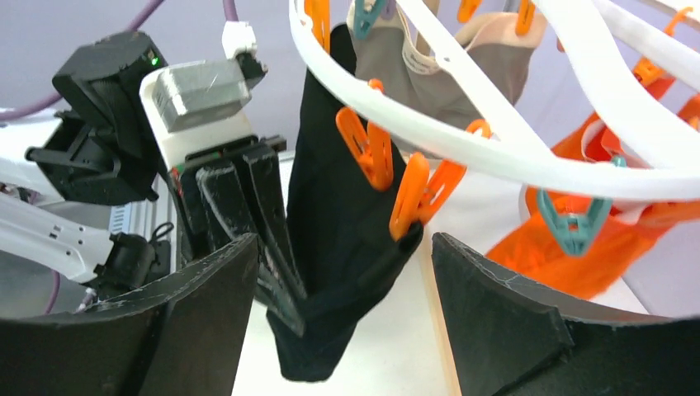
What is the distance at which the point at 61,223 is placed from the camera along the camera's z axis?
0.44 m

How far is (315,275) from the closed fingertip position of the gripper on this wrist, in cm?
10.6

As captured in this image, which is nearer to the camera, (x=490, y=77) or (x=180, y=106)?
(x=180, y=106)

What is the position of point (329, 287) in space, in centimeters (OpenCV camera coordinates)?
(-1.2, 5.8, 23.3)

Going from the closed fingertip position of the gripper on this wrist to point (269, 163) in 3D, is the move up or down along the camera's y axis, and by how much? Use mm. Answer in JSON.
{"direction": "up", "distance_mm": 40}

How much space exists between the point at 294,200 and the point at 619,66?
0.712 feet

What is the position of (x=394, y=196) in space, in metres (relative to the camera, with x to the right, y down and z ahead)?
(0.029, -0.002, 0.229)

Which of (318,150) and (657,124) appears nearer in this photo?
(657,124)

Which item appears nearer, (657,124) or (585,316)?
(585,316)

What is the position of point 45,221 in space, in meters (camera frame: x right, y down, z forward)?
(-0.365, 0.027, 0.427)

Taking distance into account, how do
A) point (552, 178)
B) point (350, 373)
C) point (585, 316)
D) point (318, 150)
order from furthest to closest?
point (350, 373) > point (318, 150) > point (552, 178) > point (585, 316)

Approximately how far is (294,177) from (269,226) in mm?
60

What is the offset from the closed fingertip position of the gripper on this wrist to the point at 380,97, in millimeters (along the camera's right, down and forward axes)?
(17, -65, 21)

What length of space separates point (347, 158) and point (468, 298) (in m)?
0.16

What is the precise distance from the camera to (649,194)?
15.7 cm

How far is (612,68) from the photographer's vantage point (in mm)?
184

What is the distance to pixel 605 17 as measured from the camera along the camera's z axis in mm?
262

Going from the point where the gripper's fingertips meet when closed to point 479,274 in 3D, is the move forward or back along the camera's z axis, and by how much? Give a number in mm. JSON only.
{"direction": "back", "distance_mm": 52}

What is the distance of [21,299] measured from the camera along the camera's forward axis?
1.970ft

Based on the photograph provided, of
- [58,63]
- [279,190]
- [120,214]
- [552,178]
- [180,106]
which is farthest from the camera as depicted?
[120,214]

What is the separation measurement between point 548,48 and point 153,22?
0.68 meters

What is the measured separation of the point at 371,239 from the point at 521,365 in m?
0.15

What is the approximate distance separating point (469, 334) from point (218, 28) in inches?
24.94

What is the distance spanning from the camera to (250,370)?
0.53m

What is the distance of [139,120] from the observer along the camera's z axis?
253mm

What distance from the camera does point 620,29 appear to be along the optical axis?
25.9 centimetres

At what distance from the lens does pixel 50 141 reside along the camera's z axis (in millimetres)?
287
